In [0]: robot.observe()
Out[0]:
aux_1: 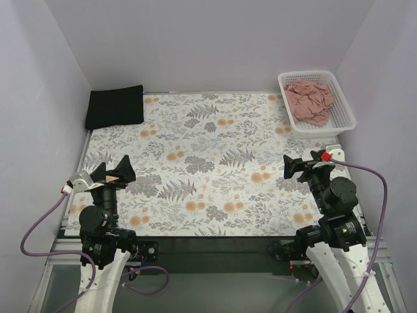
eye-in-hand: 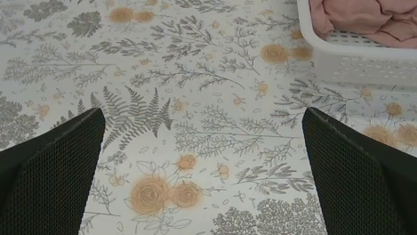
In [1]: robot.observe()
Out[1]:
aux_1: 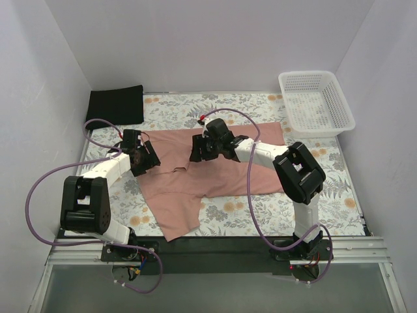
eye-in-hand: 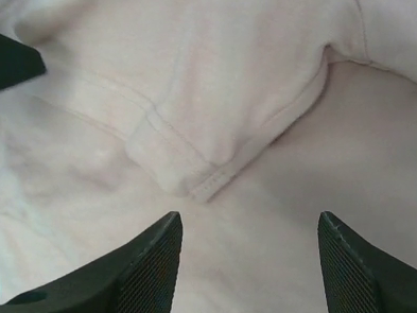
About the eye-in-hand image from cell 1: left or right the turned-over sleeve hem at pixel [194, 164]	Left.
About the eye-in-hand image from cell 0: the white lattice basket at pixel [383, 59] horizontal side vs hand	Right.
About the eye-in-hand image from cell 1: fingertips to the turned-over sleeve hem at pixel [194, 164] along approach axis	55 millimetres.
